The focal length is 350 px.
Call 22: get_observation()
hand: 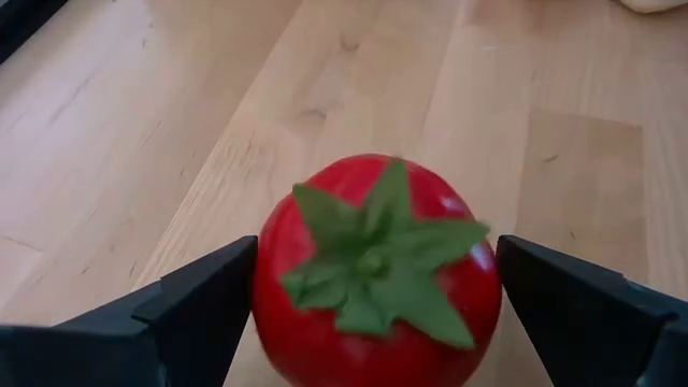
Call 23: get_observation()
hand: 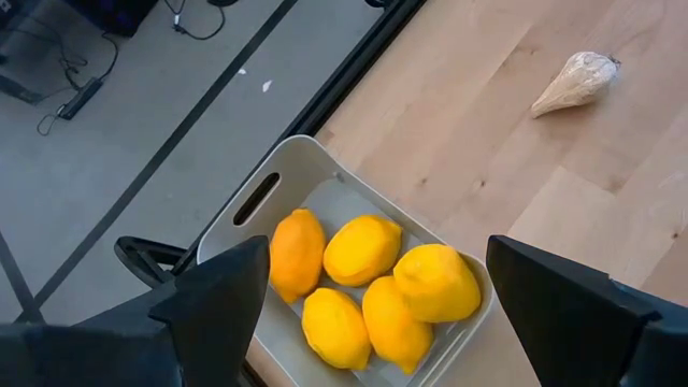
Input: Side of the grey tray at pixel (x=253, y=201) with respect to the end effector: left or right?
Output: left
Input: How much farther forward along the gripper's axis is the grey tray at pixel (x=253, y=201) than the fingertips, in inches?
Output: 7.3
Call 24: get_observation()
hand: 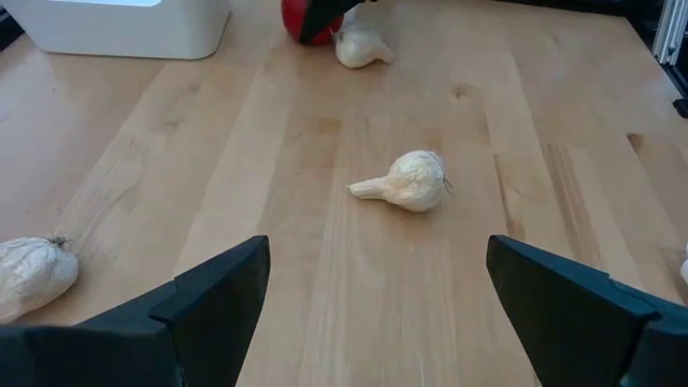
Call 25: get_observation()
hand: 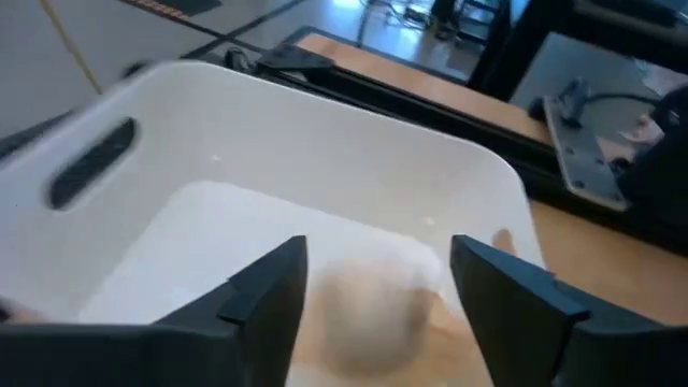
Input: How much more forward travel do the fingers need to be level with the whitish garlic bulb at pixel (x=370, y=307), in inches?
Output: 2.4
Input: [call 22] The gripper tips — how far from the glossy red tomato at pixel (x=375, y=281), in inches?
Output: 1.3
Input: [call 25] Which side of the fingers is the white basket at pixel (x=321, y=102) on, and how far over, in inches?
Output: left: 1.0
